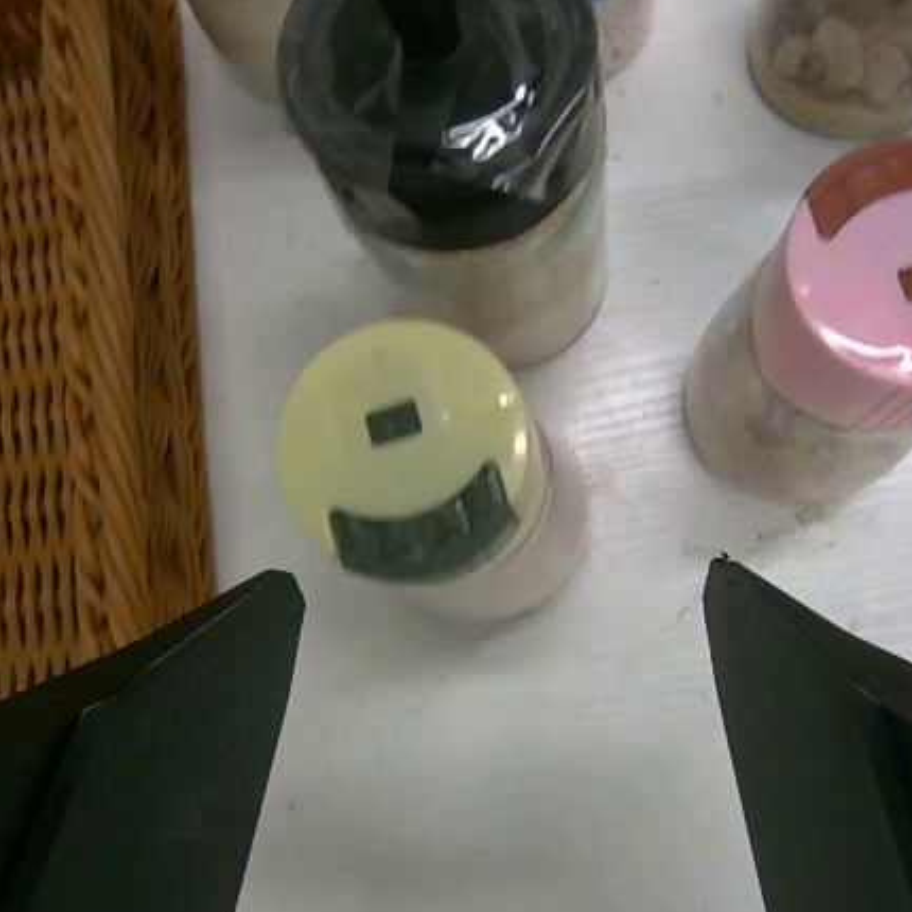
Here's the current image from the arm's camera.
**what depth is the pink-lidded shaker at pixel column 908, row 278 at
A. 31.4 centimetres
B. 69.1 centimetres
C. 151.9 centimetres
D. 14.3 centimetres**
D. 14.3 centimetres

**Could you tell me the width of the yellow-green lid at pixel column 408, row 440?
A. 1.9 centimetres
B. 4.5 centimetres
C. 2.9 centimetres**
B. 4.5 centimetres

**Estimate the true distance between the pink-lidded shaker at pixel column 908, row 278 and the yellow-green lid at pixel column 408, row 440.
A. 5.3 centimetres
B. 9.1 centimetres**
B. 9.1 centimetres

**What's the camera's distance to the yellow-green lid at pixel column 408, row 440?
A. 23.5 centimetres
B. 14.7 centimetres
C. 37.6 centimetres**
B. 14.7 centimetres

